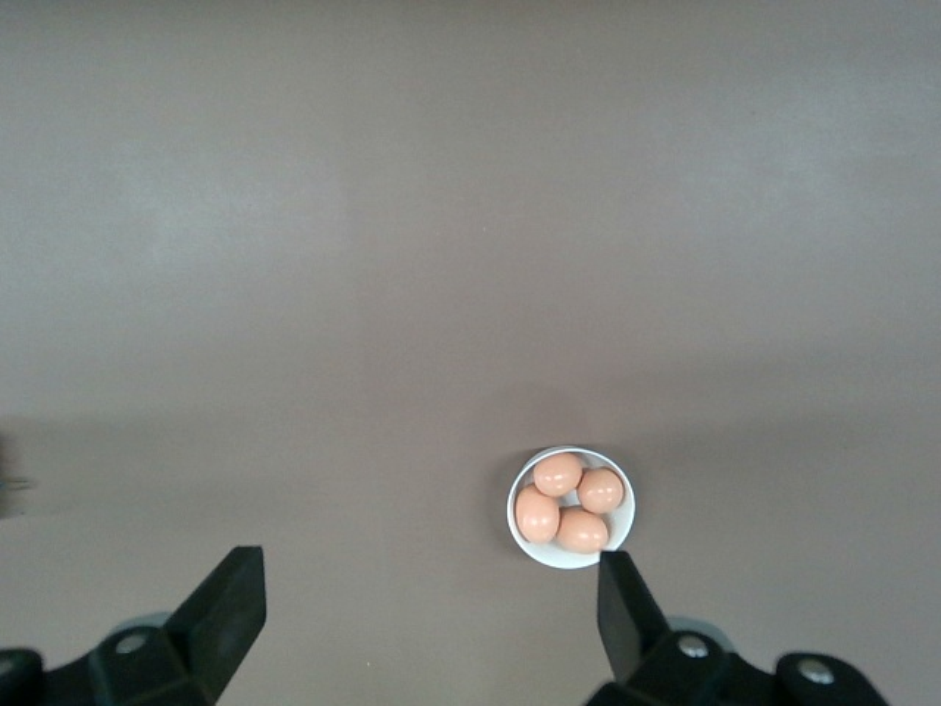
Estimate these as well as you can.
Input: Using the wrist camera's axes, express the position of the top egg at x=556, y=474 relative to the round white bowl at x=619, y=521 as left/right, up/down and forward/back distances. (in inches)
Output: left 2.5, then up 1.9, then back 0.8
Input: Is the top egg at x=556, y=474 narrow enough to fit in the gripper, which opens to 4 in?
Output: Yes.
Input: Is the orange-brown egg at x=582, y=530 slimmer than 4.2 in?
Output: Yes.
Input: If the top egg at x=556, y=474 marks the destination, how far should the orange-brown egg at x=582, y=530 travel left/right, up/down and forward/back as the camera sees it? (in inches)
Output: left 1.0, then up 2.1, then back 0.3
